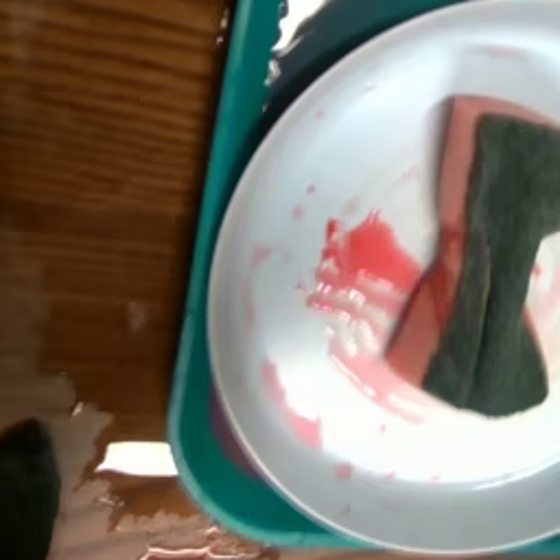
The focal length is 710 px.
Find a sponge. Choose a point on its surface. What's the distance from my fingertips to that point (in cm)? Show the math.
Where the fingertips would meet: pixel (344, 459), depth ≈ 9.5 cm
Sponge: pixel (521, 180), depth ≈ 21.8 cm
Ahead = object depth − fingertip depth = 21.8 − 9.5 = 12.3 cm
Right of the fingertips ≈ 5.3 cm
Down from the fingertips ≈ -4.2 cm
Distance = √(ahead² + right² + down²) = √(12.3² + 5.3² + (-4.2)²) = 14.0 cm
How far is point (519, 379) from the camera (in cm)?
22.0
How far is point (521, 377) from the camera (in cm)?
22.0
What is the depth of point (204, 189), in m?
0.218
